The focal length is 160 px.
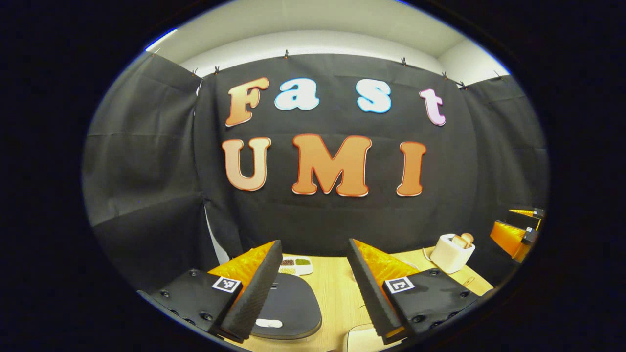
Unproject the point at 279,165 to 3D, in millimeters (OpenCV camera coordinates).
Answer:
(-162, -69, 747)

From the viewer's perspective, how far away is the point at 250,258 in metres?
0.102

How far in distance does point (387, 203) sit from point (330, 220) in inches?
10.97

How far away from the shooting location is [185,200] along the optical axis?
2.270 feet

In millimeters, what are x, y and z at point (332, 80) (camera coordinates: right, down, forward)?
(99, -574, 663)

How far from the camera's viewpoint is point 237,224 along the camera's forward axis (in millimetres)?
906

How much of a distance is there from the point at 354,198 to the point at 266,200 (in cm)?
44.6

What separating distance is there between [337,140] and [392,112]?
0.317 meters

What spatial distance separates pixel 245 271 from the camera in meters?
0.082

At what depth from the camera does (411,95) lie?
1.824 ft

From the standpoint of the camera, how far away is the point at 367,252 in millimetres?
114

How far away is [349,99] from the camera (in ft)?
2.146

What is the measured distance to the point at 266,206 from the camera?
787 millimetres

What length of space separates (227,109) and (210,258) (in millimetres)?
1205

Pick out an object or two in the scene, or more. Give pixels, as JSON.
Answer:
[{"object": "white toaster", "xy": [452, 253]}, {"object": "dark rice cooker", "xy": [288, 303]}]

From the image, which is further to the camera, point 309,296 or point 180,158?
point 180,158
